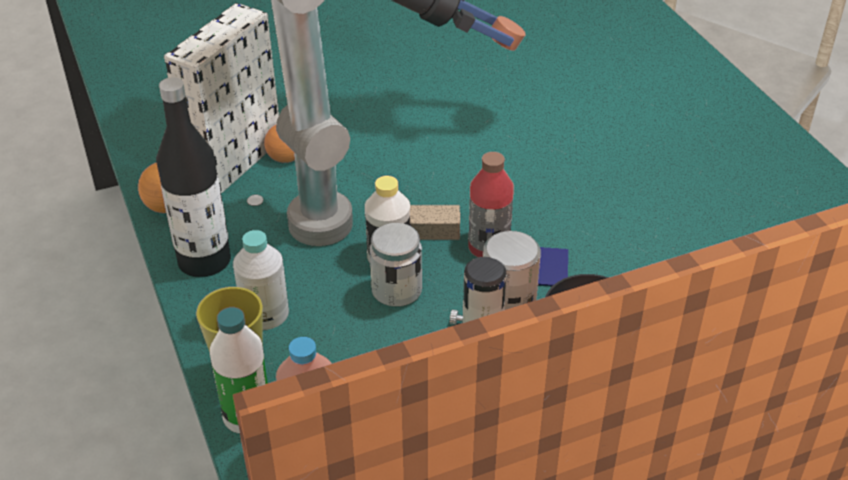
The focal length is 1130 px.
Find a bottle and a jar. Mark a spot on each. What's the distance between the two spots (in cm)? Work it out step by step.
Bottle: at (235, 362), depth ≈ 129.5 cm
Jar: at (396, 264), depth ≈ 148.0 cm
Gap across the image ≈ 21.1 cm
Depth gap = 148.0 - 129.5 = 18.5 cm
Total distance = √(gap across the image² + depth gap²) = √(21.1² + 18.5²) = 28.1 cm
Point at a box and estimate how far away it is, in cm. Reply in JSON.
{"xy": [229, 87], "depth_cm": 163.8}
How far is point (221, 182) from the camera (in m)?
1.706
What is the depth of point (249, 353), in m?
1.300
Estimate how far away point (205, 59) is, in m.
1.565
